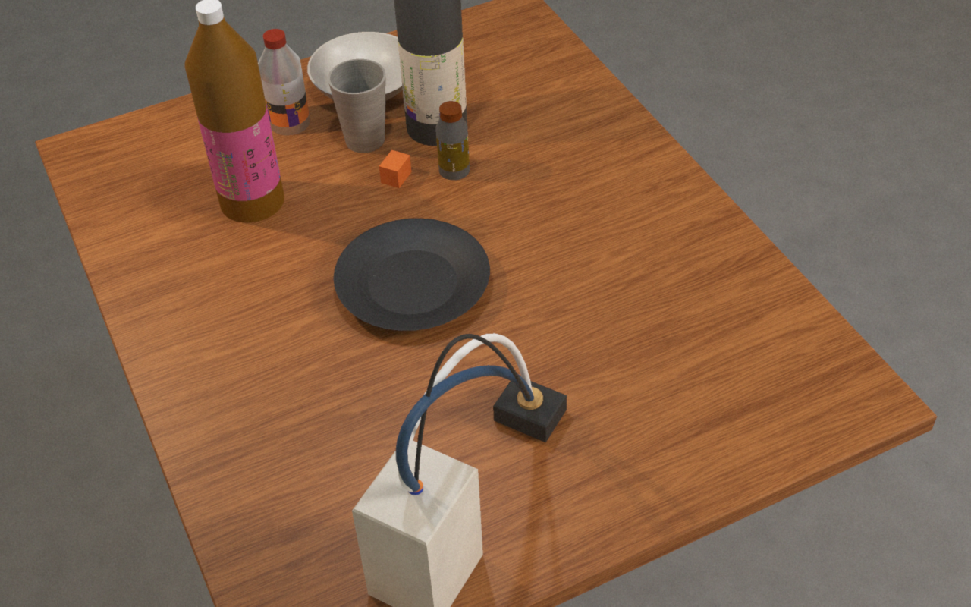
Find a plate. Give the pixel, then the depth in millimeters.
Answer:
(411, 274), 1594 millimeters

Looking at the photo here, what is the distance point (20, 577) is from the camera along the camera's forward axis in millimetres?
2312

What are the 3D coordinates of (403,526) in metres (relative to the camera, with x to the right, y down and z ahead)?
(-0.076, 0.206, 1.157)

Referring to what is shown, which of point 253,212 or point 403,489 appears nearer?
point 403,489

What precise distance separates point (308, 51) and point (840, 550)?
195.3 cm

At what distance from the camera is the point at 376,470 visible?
4.570 ft

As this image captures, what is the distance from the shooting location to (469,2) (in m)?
3.54

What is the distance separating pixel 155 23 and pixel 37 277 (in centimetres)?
99.2

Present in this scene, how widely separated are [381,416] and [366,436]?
0.03m

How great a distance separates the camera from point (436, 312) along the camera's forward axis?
60.73 inches

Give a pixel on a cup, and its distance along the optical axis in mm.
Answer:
(362, 106), 1693 mm

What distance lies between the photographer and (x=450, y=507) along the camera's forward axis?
1170mm

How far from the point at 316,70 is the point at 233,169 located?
0.31 meters

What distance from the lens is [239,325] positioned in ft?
5.08

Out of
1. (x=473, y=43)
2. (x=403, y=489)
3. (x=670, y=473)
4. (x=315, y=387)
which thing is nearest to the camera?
(x=403, y=489)

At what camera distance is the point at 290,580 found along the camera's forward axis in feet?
4.27

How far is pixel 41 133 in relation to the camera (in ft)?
10.48

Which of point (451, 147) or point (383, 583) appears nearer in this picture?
point (383, 583)

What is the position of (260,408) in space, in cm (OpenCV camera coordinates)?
(-26.3, 12.3, 145.8)
